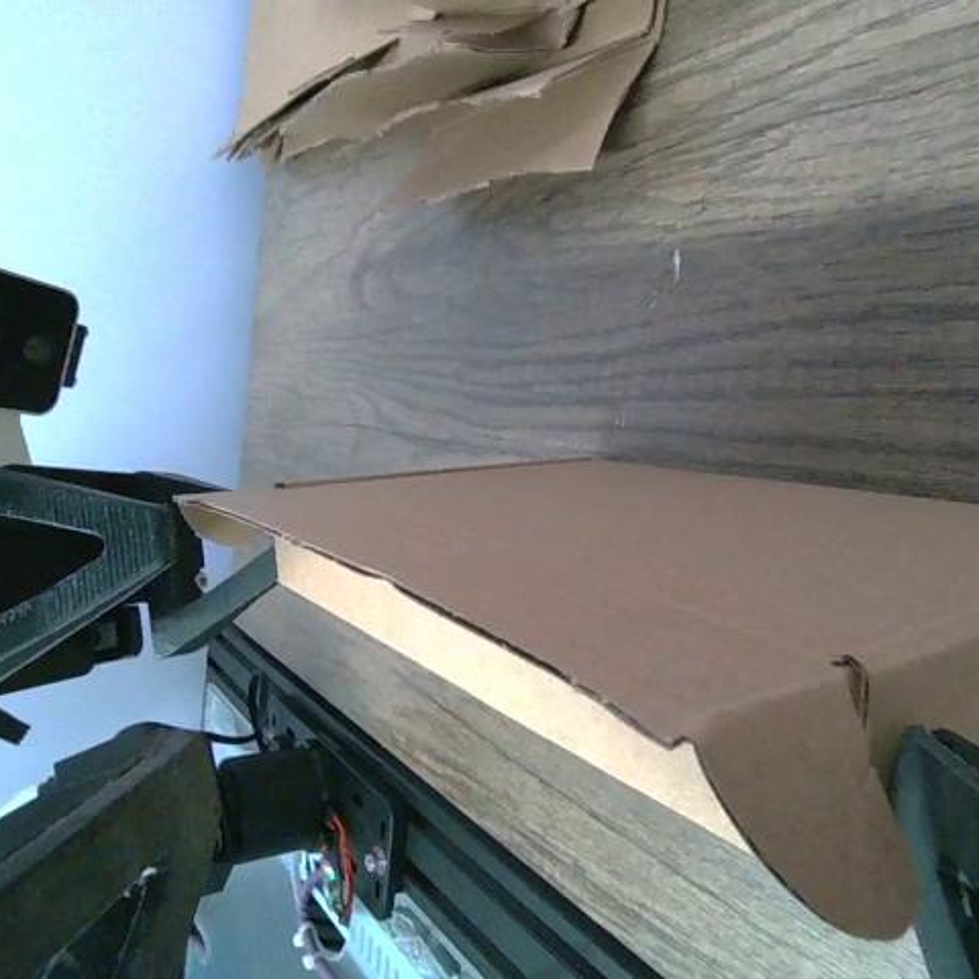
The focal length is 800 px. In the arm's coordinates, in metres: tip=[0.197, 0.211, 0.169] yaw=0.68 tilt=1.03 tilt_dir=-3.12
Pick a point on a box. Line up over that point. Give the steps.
Box: pixel (731, 641)
Going straight down, the gripper lands at: (572, 772)
Error right in the picture ≈ 0.009 m
Error up in the picture ≈ 0.014 m
Picture right, in the arm's axes = (cos(yaw), sin(yaw)) = (cos(0.68), sin(0.68)) = (0.778, 0.629)
Picture up, in the arm's axes = (-sin(yaw), cos(yaw)) = (-0.629, 0.778)
Move = error right * picture right + error up * picture up = 0.009 * (0.778, 0.629) + 0.014 * (-0.629, 0.778) = (-0.002, 0.017) m
Target = tip + move = (0.197, 0.211) + (-0.002, 0.017) = (0.195, 0.228) m
Distance to move = sqrt((-0.002)^2 + 0.017^2) = 0.017 m
Lined up to begin with (within 0.02 m)? 0.017 < 0.02, so yes
